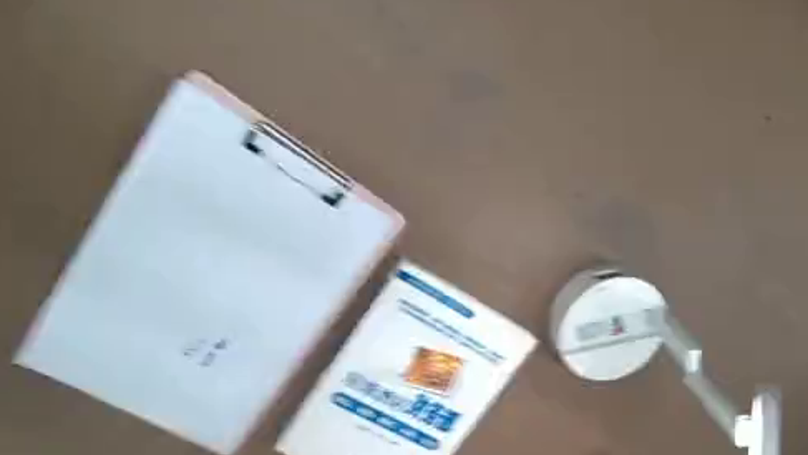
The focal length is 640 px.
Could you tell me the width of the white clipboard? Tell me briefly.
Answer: My estimate is 0.221 meters.
